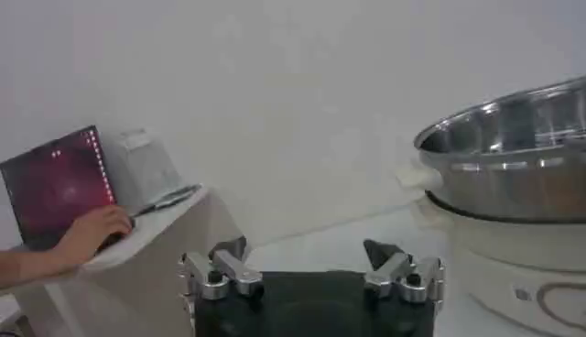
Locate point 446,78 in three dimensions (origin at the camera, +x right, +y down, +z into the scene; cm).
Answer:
(33.7, -19.6, 65.1)

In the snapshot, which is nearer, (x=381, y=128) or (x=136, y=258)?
(x=381, y=128)

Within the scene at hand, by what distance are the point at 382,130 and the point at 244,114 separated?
335 mm

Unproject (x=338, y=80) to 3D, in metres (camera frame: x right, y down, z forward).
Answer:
(0.108, -0.202, 0.688)

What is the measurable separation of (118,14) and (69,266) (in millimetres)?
589

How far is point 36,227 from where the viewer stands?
0.872m

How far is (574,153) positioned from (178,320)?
1036 mm

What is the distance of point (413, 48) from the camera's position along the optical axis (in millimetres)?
644

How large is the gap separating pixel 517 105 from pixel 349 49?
34.4 cm

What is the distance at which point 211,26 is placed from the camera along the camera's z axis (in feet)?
2.305

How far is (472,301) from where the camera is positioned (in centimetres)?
40.8

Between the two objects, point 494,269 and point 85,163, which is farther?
point 85,163

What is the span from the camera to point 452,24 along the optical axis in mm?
619

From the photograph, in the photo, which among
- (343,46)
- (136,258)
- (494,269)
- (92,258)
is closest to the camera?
(494,269)

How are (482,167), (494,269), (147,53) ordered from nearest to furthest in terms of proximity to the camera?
(482,167)
(494,269)
(147,53)

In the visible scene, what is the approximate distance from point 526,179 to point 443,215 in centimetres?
11.6

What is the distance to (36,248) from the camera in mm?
770

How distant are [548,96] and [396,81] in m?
0.282

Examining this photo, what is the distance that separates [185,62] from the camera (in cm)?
73.6

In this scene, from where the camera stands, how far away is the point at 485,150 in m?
0.474

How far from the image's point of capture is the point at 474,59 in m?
0.630

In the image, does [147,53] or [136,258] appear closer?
[147,53]

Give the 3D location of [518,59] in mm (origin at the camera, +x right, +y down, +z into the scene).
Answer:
(467, -223, 615)
